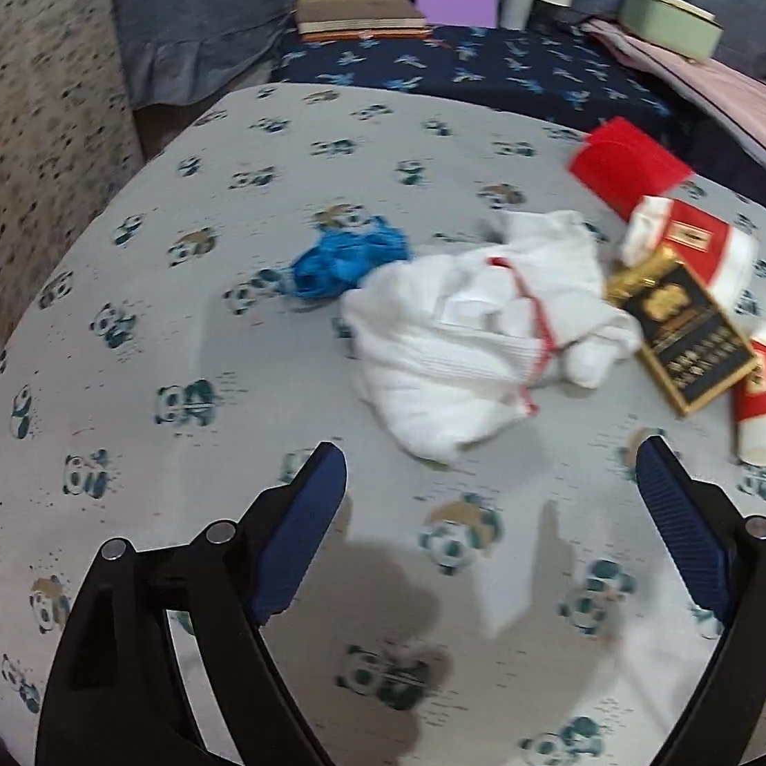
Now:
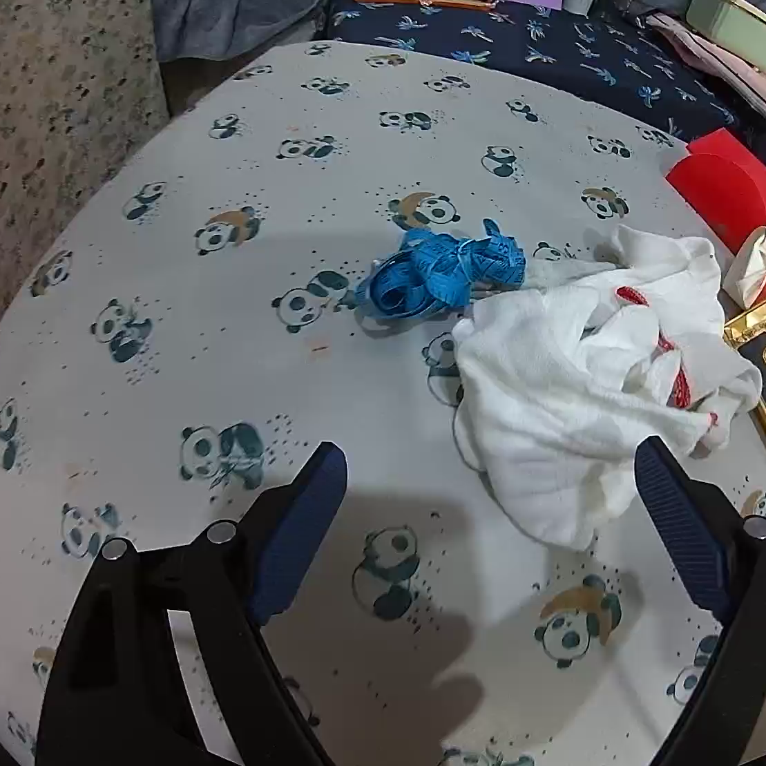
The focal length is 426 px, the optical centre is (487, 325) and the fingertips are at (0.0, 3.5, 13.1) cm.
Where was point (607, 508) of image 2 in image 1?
[472, 428]
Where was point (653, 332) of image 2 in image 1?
[509, 287]
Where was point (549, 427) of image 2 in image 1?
[411, 359]
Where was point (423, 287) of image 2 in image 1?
[328, 271]
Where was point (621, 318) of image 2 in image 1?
[481, 277]
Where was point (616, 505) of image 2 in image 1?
[481, 426]
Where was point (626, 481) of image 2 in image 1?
[492, 408]
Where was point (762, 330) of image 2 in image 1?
[642, 285]
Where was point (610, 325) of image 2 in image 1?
[470, 284]
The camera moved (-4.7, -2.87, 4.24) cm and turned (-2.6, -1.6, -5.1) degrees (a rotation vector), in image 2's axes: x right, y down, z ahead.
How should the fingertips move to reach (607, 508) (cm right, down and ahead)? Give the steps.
In image 1: (472, 428)
Lens distortion: too large to triangulate
Estimated depth ~ 13.7 cm
Right of the camera ~ 4.2 cm
Down from the camera ~ 6.5 cm
Offset = (right, down, depth) - fingertips = (4.2, 6.5, 13.7) - (0.0, 3.5, 13.1) = (4.2, 3.0, 0.6) cm
Would the fingertips close on that exact spot? no
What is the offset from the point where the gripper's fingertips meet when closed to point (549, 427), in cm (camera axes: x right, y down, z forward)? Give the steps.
In image 1: (411, 359)
Lens distortion: small
Without the rotation = (411, 359) rotated by (2.6, 1.6, 5.1) degrees = (422, 333)
Shift in x = 422 - 549 = -127 px
Pixels from centre = 422 - 487 = -65 px
Depth = (focal length * move right - pixels from centre * move ahead) / shift = (426 * (-4.7) - (-65) * 4.24) / (-127) = (-2002.2 - (-275.6)) / (-127) = -1726.6 / (-127) = 13.6 cm
Right of the camera = (x - centre x) * depth / focal length = (549 - 487) * 13.6 / 426 = 2.0 cm
Down from the camera = (y - centre y) * depth / focal length = (427 - 325) * 13.6 / 426 = 3.3 cm
Offset = (right, down, depth) - fingertips = (2.0, 3.3, 13.6) - (0.0, 3.5, 13.1) = (2.0, -0.2, 0.5) cm
Would the fingertips close on that exact spot? maybe
